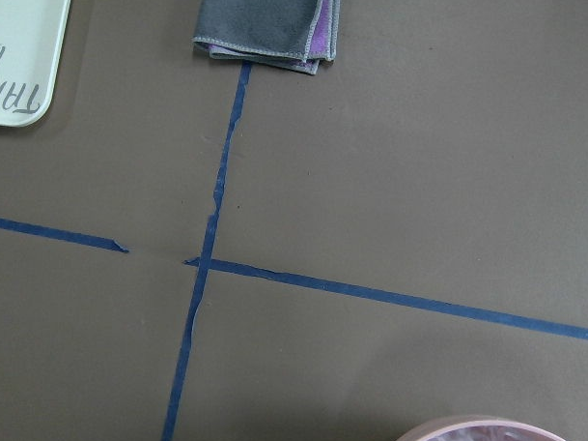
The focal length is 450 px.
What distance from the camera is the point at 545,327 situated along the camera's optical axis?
15.81 inches

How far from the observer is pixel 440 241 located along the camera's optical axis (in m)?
0.415

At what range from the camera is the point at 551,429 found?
0.391 m

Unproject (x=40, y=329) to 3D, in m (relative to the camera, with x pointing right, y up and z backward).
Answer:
(-0.241, -0.103, -0.425)

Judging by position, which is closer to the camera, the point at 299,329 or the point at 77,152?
the point at 299,329

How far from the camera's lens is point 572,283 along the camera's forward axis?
404 millimetres

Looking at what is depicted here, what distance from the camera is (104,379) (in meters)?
0.417

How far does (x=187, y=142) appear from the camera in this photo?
437 millimetres

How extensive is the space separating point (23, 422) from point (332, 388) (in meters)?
0.289

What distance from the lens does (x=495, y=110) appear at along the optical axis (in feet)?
1.392

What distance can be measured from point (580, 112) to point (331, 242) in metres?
0.267

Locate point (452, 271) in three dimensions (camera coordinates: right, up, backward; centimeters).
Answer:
(14.6, -4.7, -41.1)

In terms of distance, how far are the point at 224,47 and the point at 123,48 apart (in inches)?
4.21

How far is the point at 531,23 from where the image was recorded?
0.431 metres

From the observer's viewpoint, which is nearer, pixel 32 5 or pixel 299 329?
pixel 299 329

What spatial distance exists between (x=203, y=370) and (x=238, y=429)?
0.062 m

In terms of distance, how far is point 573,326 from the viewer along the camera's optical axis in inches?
15.76

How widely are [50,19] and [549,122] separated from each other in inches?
19.87

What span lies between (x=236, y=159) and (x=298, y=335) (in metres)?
0.177

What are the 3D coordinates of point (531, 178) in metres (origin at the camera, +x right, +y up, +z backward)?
(0.223, 0.039, -0.416)
